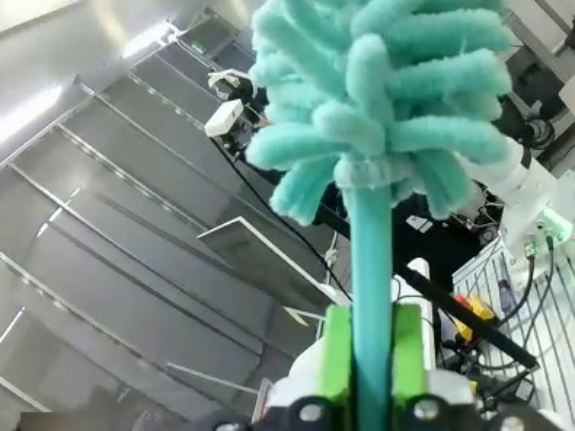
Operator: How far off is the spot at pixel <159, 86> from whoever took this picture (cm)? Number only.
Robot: 476.1
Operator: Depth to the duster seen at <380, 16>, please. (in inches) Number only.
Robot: 4.1
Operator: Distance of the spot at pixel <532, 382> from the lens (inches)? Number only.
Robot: 33.0
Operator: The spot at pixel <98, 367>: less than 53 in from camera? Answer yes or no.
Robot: no
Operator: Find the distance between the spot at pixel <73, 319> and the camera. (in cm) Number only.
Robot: 299.1
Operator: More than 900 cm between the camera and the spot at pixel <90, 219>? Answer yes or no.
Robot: no
